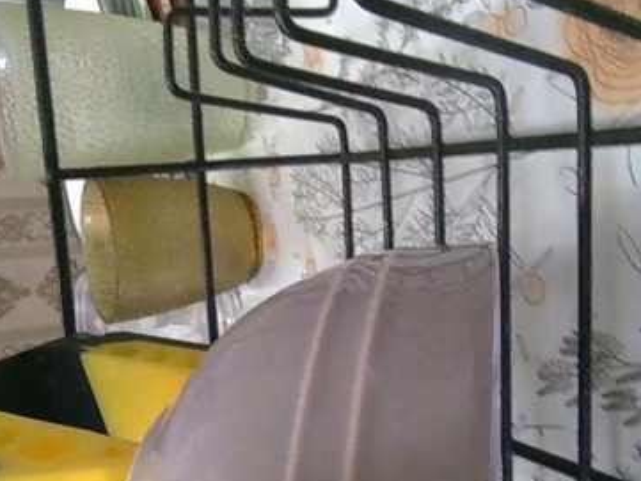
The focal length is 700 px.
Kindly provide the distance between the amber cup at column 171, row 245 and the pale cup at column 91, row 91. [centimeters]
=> The pale cup at column 91, row 91 lies at a distance from the amber cup at column 171, row 245 of about 7.8 centimeters.
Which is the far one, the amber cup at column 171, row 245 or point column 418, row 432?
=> Between the amber cup at column 171, row 245 and point column 418, row 432, the one lying at greater depth is the amber cup at column 171, row 245.
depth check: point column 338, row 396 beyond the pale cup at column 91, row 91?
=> no
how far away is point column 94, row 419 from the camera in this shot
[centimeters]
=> From the viewpoint of this photo, point column 94, row 419 is 20.3 centimeters away.
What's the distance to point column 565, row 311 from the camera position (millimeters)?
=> The distance from the camera to point column 565, row 311 is 196 millimeters.
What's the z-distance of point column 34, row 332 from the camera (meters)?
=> The estimated depth of point column 34, row 332 from the camera is 0.751 meters.
